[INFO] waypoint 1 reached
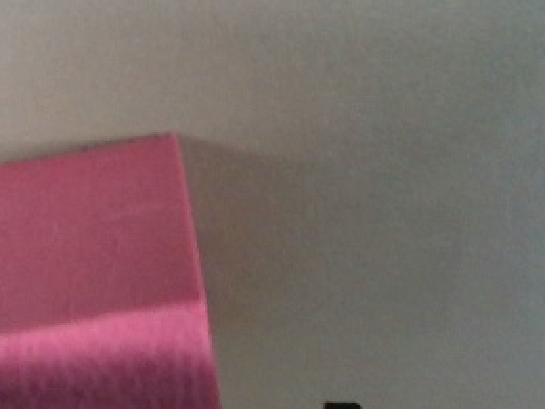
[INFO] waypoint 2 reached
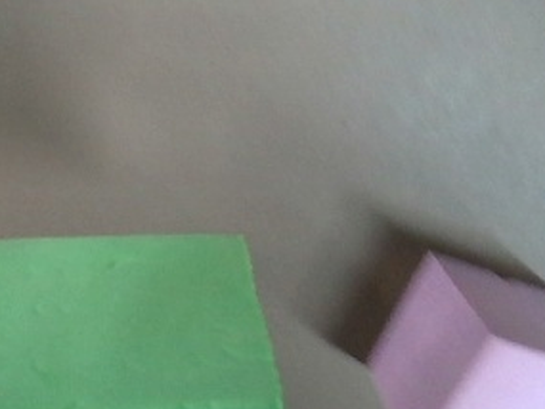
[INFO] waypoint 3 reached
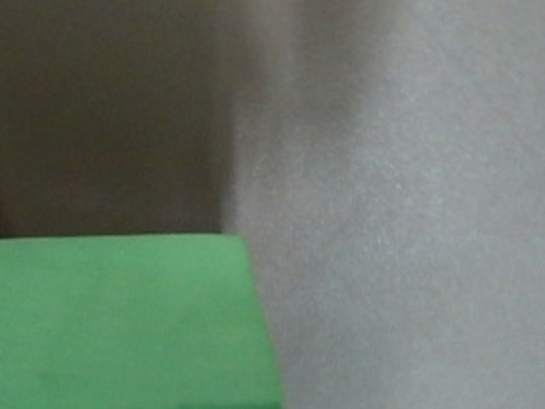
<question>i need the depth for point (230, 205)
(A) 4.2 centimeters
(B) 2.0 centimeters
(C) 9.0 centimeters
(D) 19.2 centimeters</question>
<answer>(D) 19.2 centimeters</answer>
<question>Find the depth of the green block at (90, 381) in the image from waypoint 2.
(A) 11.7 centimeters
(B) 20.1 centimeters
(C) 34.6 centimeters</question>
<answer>(A) 11.7 centimeters</answer>
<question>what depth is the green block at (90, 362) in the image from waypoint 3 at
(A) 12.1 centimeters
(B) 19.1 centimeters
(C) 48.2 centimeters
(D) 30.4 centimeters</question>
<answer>(A) 12.1 centimeters</answer>
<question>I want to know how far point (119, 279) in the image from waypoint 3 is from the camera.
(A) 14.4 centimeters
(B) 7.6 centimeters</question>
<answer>(A) 14.4 centimeters</answer>
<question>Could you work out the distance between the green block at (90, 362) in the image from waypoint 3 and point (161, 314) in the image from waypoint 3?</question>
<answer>1.8 centimeters</answer>
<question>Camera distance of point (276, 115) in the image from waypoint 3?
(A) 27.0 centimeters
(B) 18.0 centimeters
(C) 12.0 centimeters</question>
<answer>(B) 18.0 centimeters</answer>
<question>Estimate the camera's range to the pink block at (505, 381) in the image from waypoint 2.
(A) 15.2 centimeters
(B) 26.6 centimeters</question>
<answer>(B) 26.6 centimeters</answer>
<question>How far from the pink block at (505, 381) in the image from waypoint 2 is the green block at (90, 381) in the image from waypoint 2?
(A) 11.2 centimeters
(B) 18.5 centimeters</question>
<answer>(B) 18.5 centimeters</answer>
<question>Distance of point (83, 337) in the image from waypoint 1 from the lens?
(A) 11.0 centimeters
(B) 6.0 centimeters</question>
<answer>(A) 11.0 centimeters</answer>
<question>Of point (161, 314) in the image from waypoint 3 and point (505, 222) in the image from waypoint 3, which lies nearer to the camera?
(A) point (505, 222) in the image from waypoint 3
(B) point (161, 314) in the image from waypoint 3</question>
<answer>(B) point (161, 314) in the image from waypoint 3</answer>
